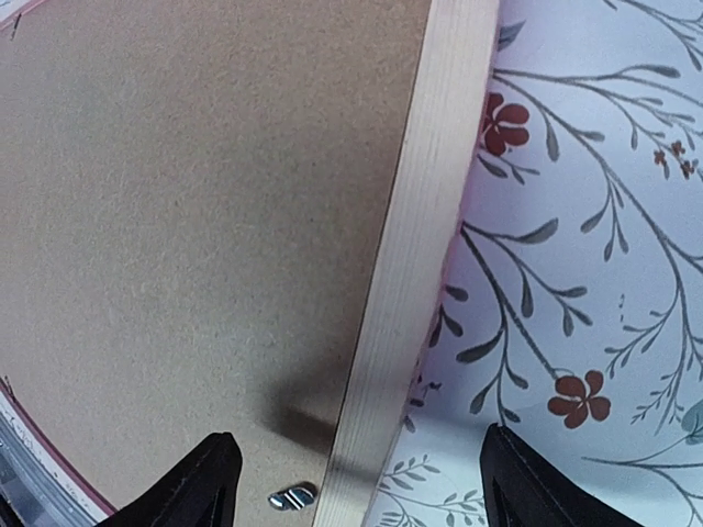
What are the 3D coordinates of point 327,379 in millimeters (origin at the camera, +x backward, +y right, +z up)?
(-98, -7, -32)

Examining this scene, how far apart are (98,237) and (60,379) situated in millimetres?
108

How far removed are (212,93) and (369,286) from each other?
7.2 cm

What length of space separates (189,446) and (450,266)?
0.120m

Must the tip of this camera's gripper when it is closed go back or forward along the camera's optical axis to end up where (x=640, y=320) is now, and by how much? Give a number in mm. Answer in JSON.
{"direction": "back", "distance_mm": 17}

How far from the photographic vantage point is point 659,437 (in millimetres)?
76

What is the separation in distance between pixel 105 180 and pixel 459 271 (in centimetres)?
12.8

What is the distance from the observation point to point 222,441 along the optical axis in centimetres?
8.7

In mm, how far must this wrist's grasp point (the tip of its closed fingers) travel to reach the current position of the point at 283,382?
29

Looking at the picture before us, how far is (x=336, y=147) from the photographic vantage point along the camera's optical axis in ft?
0.292

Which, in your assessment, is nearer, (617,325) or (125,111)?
(617,325)

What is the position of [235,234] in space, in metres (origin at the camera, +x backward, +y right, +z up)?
(-0.102, -0.033, 0.008)

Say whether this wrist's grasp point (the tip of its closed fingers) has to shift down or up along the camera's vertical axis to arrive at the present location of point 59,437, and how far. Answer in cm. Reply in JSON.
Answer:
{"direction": "down", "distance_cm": 7.0}

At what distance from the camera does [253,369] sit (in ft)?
0.349

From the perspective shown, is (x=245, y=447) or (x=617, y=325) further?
(x=245, y=447)

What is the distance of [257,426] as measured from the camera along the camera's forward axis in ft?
0.361

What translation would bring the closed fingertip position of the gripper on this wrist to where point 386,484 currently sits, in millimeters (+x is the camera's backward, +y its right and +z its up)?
(-15, 9, -22)

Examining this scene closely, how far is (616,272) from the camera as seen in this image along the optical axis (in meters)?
0.077

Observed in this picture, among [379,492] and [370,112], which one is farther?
[379,492]

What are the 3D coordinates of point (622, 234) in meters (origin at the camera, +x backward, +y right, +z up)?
(-0.075, 0.066, 0.007)

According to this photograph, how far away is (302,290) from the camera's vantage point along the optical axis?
0.321 ft

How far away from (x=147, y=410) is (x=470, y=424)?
12.6 centimetres

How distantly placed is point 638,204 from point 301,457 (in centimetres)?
12.0

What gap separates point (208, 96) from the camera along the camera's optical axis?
98 mm

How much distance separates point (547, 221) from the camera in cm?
8.2
